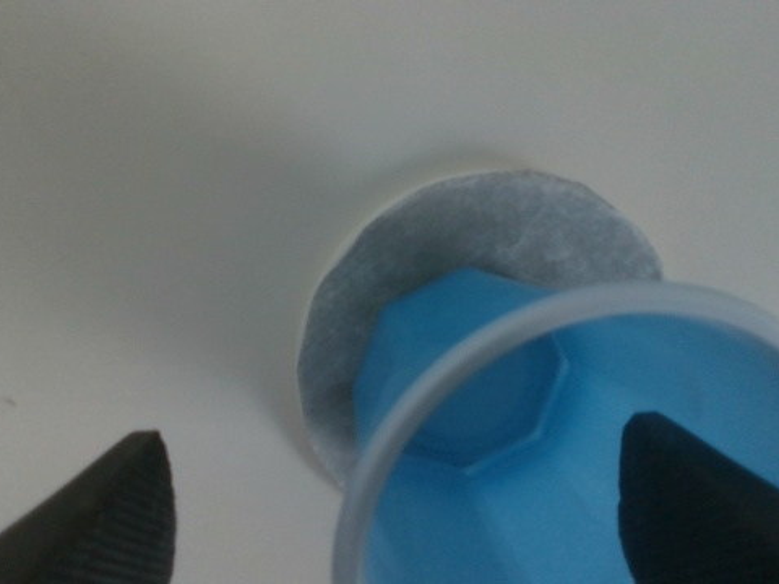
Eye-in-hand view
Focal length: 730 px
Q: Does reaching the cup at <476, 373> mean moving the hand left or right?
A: Right
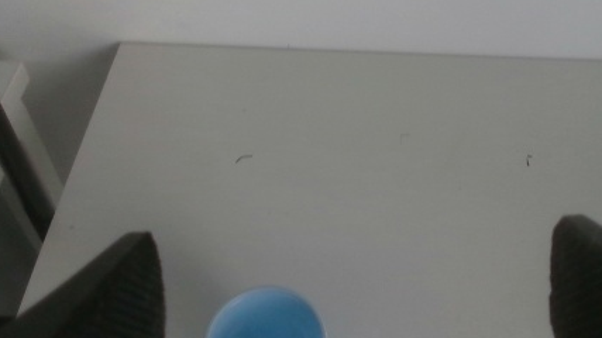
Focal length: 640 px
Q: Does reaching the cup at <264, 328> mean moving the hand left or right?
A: Left
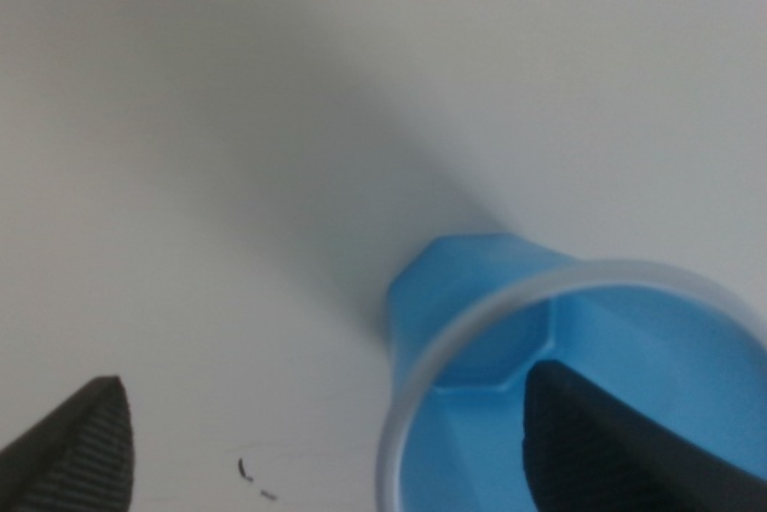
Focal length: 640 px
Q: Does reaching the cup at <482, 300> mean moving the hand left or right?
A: Right
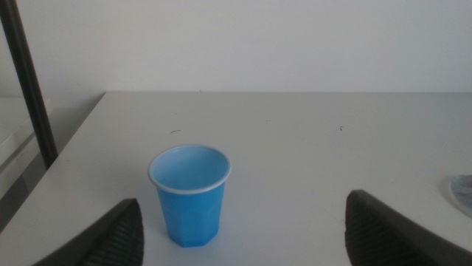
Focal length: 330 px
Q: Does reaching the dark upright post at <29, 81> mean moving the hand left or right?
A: Left
